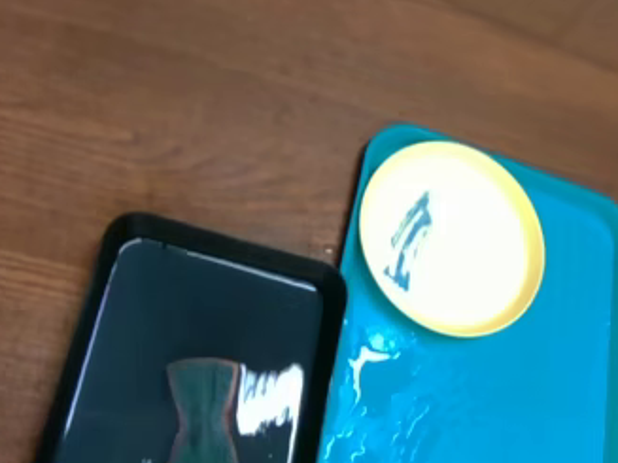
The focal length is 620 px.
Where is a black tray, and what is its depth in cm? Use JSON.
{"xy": [206, 305], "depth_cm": 48.3}
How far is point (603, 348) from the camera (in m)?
0.608
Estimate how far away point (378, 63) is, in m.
0.603
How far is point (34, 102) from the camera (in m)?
0.479
